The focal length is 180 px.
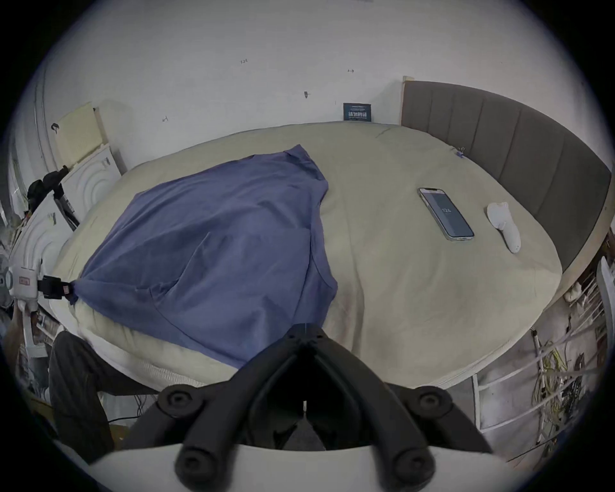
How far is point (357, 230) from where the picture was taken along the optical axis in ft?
0.876

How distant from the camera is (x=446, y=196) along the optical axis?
0.312 meters

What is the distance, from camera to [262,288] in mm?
204

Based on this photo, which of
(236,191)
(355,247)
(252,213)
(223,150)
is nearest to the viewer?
(355,247)

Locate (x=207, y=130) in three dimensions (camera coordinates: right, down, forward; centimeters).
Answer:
(-65.8, -76.1, 92.5)

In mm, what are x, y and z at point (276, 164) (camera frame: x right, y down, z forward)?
(-73, -195, 404)

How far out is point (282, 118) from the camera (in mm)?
934

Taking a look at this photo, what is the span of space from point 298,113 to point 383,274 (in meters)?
1.107

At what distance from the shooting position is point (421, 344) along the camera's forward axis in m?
0.153

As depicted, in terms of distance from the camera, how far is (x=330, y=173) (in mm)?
392

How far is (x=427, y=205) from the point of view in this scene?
296mm

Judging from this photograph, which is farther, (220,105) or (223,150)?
(220,105)

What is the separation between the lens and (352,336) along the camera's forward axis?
6.70 inches

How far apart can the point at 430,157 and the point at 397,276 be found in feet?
1.543

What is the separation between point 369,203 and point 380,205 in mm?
20

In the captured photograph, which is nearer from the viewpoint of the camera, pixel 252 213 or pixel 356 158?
pixel 252 213

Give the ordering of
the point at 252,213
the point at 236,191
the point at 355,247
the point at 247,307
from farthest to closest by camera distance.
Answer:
the point at 236,191, the point at 252,213, the point at 355,247, the point at 247,307

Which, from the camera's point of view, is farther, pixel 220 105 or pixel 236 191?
pixel 220 105

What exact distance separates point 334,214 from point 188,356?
0.958ft

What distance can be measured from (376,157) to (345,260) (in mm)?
372

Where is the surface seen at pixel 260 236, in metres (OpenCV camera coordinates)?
(-0.068, -0.014, 0.258)

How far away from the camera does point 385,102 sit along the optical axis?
0.843 metres

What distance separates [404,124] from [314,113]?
54.6cm
